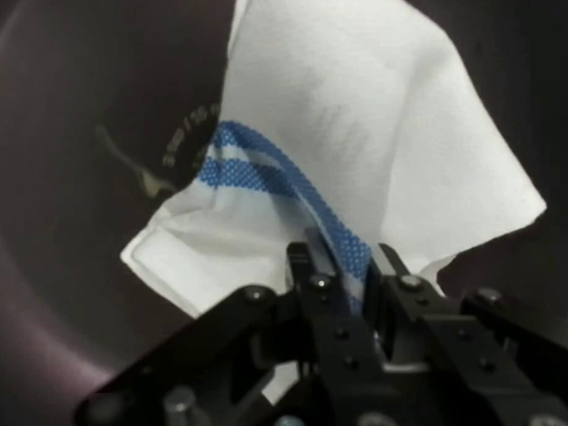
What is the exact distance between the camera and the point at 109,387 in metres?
0.085

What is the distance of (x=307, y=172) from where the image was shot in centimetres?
17.1

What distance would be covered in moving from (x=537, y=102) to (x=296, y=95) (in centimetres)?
9.4

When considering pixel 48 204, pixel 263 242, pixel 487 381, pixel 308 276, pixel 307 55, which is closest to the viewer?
pixel 487 381

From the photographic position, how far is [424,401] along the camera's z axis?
0.090m

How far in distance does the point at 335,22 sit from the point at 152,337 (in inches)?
6.46

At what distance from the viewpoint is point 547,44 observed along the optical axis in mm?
172

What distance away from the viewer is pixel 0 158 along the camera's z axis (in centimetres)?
20.0

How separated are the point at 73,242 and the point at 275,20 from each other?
0.137m

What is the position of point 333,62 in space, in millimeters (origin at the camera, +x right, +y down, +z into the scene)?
(17, -52, 157)

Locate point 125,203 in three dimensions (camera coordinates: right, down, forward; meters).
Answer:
(-0.075, -0.004, 0.211)

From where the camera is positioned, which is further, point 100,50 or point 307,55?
point 100,50

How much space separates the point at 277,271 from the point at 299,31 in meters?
0.090

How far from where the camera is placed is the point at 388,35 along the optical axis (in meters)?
0.157

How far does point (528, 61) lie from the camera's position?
0.587 ft

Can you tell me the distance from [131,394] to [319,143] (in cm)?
10.9

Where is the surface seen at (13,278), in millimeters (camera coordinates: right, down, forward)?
(-127, 31, 206)

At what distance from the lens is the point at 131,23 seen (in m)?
0.197

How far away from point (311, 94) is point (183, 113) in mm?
72

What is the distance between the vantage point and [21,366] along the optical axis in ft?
0.668

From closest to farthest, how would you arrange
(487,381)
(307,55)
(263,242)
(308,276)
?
(487,381) < (308,276) < (307,55) < (263,242)

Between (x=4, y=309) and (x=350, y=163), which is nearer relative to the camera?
(x=350, y=163)
